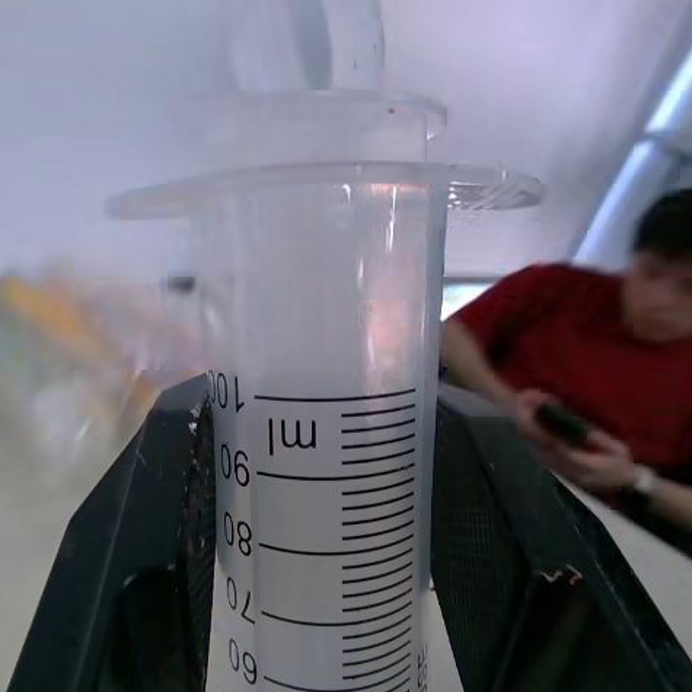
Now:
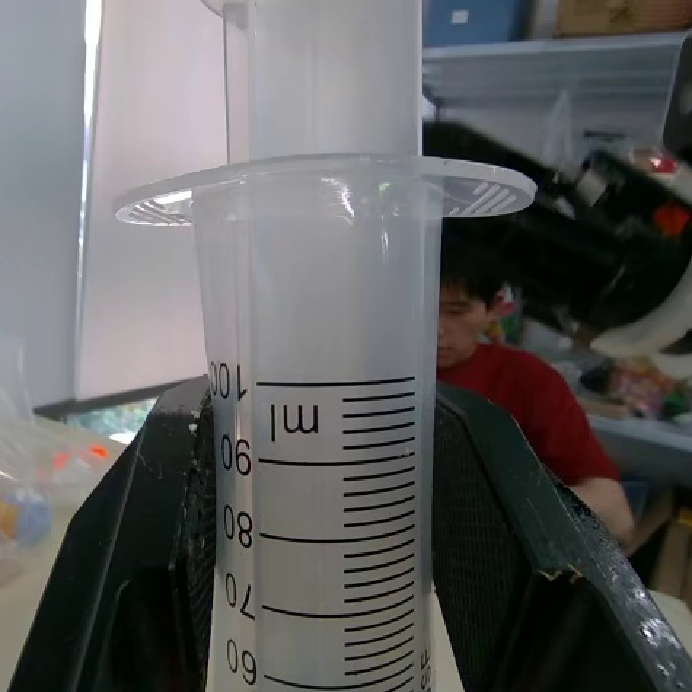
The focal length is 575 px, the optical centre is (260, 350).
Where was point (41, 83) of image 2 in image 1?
out of view
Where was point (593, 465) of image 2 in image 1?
out of view
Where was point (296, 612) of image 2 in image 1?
moved
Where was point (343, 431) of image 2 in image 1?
moved
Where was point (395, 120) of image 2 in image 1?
moved
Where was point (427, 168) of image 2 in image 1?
moved
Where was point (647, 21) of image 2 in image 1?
out of view
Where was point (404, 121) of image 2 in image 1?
moved
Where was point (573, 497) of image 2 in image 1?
on the gripper
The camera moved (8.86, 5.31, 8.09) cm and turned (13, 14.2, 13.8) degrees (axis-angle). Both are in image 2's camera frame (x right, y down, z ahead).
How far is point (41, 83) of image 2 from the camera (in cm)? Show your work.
Match in image 1: out of view, so can't triangulate
Depth: about 80.4 cm
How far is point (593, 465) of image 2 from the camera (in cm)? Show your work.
Match in image 1: out of view, so can't triangulate
Depth: about 88.8 cm
